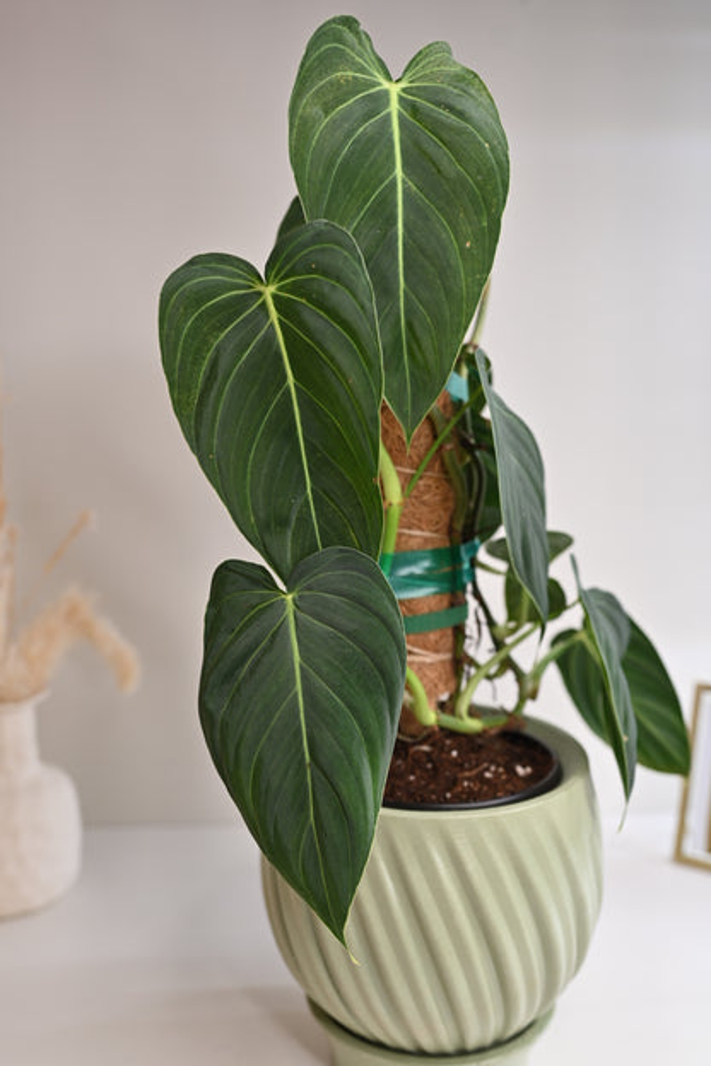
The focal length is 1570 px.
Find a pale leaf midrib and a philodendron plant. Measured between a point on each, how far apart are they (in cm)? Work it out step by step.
Pale leaf midrib: pixel (294, 407), depth ~ 74.5 cm
Philodendron plant: pixel (339, 475), depth ~ 74.4 cm
Offset in the image plane ~ 3.9 cm
Depth offset = 74.5 - 74.4 = 0.1 cm
Total distance = sqrt(offset in the image plane**2 + depth offset**2) = sqrt(3.9**2 + 0.1**2) = 3.9 cm
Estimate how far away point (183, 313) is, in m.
0.754
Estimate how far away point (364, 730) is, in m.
0.716
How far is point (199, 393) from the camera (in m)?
0.752
